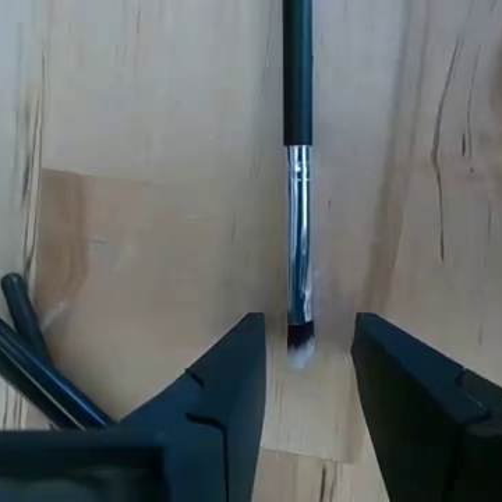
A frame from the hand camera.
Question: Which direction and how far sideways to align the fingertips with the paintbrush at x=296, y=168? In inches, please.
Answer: left 0.2 inches

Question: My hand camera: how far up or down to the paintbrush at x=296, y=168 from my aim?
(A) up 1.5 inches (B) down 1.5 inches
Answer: A

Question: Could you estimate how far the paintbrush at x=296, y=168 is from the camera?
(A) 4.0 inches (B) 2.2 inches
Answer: A

